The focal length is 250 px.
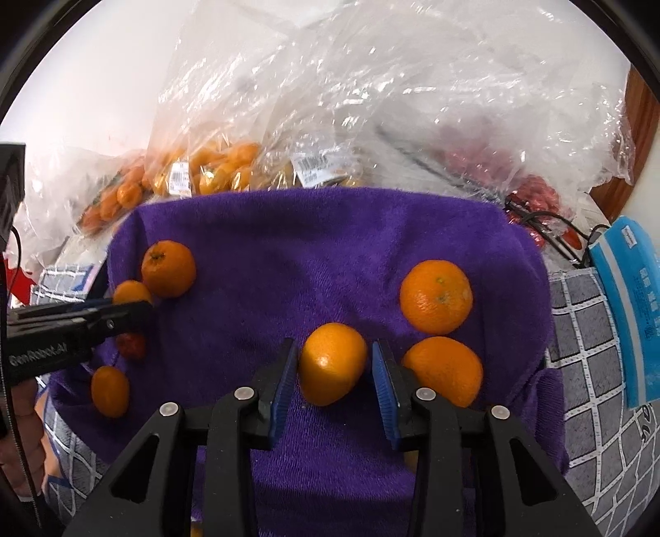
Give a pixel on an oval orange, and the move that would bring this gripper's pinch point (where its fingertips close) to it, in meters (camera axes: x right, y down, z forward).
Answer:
(332, 368), offset (-0.002, -0.001, -0.029)

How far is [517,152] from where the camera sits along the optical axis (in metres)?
0.132

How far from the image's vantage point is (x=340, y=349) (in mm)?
103

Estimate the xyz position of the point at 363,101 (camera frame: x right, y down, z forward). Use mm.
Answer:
(20, -127, 146)

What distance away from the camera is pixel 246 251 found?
183 mm

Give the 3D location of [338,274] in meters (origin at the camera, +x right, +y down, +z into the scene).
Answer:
(0.002, -0.004, 0.161)

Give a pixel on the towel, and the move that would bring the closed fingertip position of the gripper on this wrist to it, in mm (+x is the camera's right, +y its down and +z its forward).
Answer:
(309, 247), offset (-19, -60, 48)

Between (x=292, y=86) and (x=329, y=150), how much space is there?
8.0 centimetres

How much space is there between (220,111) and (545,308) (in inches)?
12.41

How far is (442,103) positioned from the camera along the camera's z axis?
12.2 centimetres

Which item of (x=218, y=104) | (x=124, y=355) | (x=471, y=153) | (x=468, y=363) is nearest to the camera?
(x=468, y=363)

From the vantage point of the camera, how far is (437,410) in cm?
6.7

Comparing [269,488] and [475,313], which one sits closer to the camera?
[269,488]

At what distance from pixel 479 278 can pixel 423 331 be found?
61 millimetres

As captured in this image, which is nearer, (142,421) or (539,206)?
(142,421)

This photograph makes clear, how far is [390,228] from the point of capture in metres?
0.163

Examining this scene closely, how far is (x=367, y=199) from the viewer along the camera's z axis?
0.539 feet

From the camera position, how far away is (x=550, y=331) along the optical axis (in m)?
0.101

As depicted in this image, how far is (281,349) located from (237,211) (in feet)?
0.403
